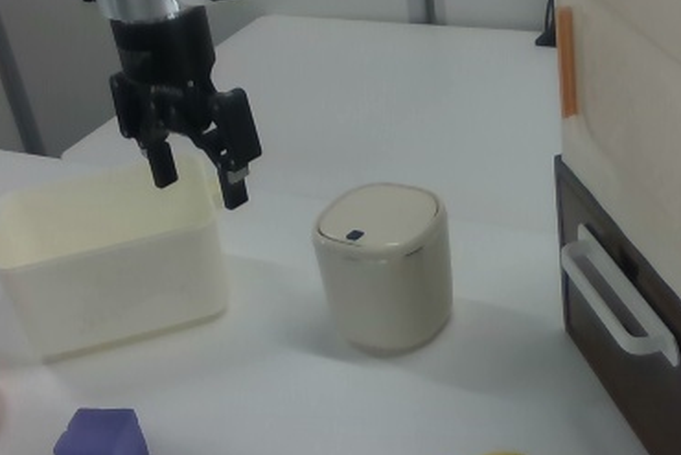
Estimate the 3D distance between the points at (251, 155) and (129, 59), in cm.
12.0
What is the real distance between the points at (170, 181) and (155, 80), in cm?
13.7
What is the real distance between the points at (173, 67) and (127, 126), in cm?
11.7
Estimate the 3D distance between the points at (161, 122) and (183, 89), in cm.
5.3
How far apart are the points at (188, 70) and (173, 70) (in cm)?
1.2
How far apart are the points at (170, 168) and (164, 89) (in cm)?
9.9
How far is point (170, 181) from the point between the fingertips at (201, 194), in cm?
4.3
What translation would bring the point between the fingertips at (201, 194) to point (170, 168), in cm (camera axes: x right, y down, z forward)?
-3.1, -2.4, 2.2
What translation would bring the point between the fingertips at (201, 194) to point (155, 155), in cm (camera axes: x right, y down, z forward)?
-4.1, -3.4, 0.5
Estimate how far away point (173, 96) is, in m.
0.906
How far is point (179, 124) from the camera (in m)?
0.908
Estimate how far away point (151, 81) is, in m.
0.877
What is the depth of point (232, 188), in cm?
92.3
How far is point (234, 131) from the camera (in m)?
0.884
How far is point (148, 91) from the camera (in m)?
0.925
